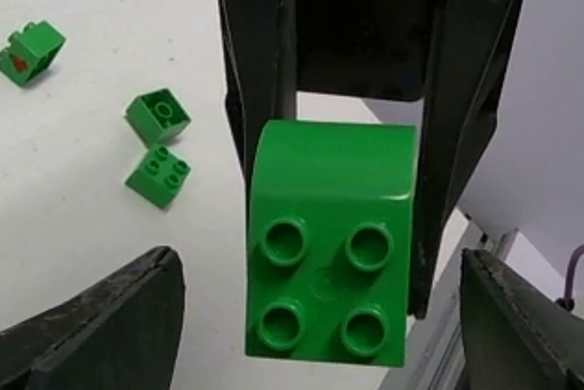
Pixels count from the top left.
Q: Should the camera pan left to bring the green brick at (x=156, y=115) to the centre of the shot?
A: Yes
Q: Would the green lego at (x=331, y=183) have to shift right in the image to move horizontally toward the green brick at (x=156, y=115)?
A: No
